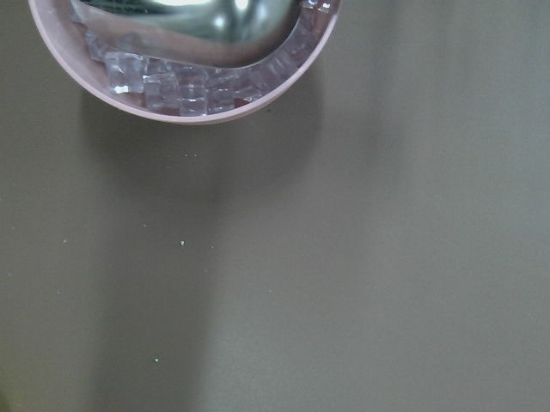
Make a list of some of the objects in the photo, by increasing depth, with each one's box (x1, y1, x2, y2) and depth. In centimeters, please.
shiny metal scoop: [70, 0, 300, 67], 24.1 cm
pink bowl: [29, 0, 337, 124], 25.6 cm

